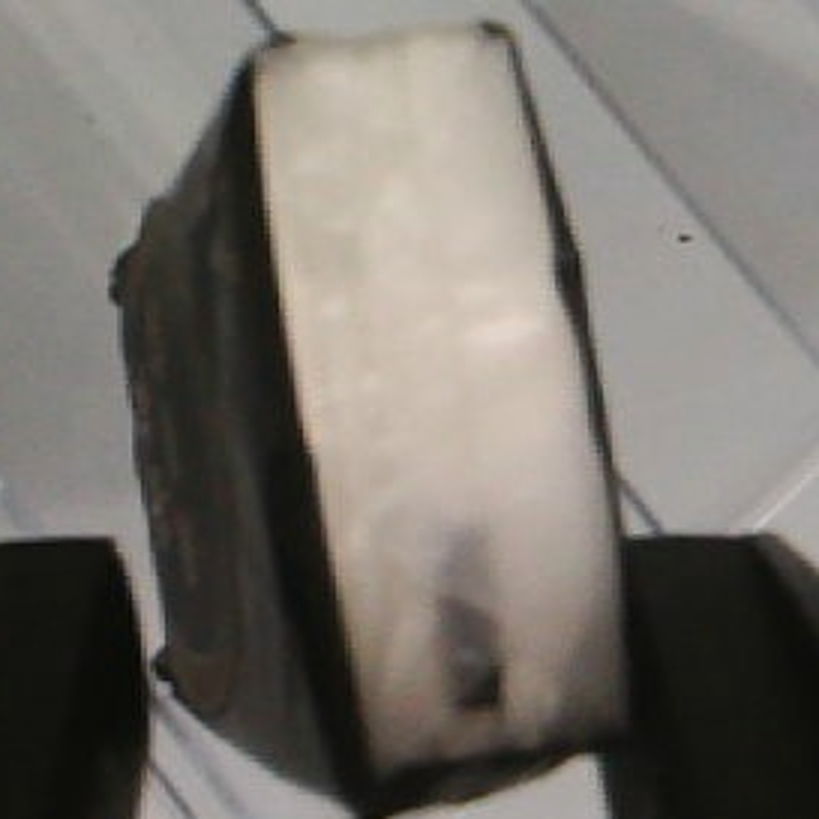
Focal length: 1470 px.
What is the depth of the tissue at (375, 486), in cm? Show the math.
True span ≈ 5.4 cm
Edges: (319, 39), (416, 810)
Span in pixels = √((416 − 319)² + (810 − 39)²) = 777 px
Distance from the camera = focal length × true span / span in pixels = 1470 × 5.4 / 777 = 10.2 cm
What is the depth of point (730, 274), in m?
0.287
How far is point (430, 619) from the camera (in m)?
0.100
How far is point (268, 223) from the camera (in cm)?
10.4
